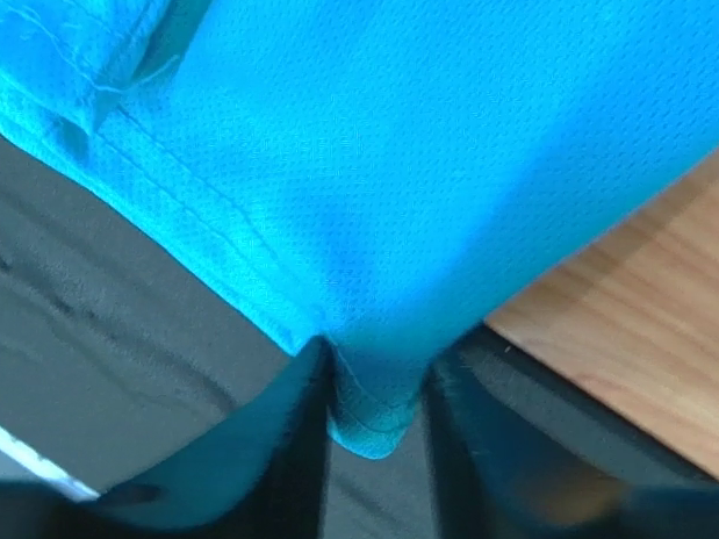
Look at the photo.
How much farther than point (508, 117) is point (72, 303) from the camera? Round it.
about 6 centimetres
Let me know whether point (385, 465) is farther from the camera than 30 centimetres. True or false?
false
Point (671, 385) and point (547, 1): which of them is farther from the lens?
point (671, 385)
